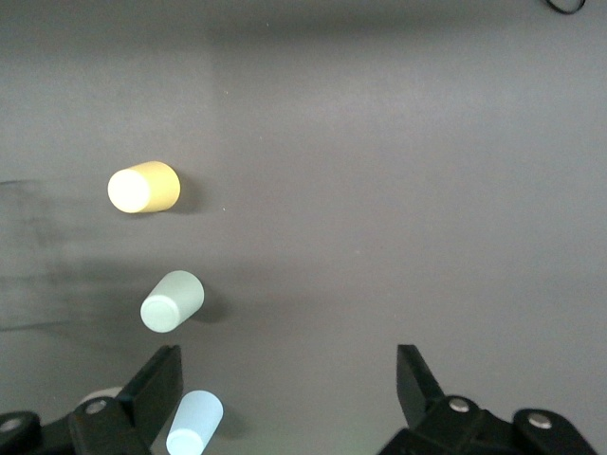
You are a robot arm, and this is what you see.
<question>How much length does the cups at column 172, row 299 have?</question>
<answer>Somewhere around 4.1 in.</answer>
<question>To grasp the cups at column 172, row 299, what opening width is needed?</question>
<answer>Close to 2.5 in.</answer>
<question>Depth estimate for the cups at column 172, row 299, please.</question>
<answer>Estimated at 20.0 in.</answer>
